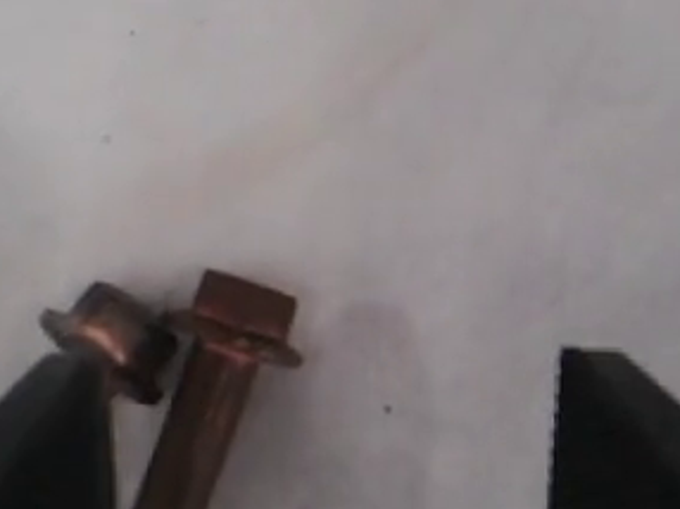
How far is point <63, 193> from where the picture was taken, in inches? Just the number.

6.5

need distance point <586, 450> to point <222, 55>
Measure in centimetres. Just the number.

8.5

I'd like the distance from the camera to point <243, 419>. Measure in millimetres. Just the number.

161

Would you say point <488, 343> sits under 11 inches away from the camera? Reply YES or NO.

YES

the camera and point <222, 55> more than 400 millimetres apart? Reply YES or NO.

NO

